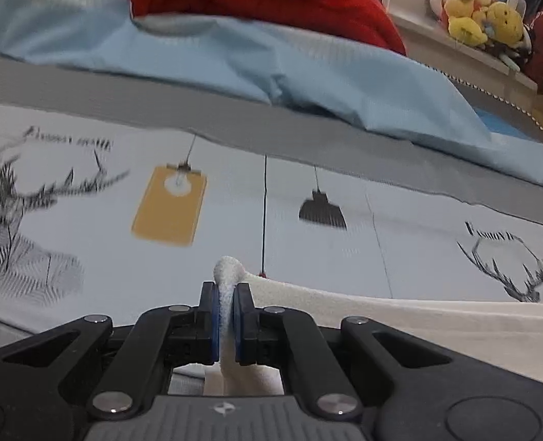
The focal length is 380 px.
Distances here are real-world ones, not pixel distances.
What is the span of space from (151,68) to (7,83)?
0.822 feet

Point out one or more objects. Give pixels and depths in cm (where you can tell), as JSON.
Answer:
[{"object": "white garment", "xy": [467, 332]}, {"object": "deer sheet", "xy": [31, 214], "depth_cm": 31.3}]

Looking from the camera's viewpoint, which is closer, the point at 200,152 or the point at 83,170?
the point at 83,170

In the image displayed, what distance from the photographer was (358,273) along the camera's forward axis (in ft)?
1.245

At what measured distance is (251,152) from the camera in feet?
1.634

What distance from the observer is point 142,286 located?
29.8 cm

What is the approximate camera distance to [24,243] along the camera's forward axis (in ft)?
0.945

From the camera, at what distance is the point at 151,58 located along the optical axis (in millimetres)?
604

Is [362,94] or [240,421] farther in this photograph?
[362,94]

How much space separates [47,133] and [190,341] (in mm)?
428

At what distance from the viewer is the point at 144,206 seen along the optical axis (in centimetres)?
36.6

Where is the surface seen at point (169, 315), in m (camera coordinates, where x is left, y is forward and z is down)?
(0.028, 0.100, 0.027)

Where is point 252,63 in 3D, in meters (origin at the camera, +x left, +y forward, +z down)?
(0.029, 0.620, -0.270)

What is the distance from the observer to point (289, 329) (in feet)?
0.314

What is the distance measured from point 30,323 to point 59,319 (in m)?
0.024

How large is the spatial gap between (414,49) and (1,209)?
125.9 centimetres

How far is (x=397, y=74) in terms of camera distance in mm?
644

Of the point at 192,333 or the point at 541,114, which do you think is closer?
the point at 192,333
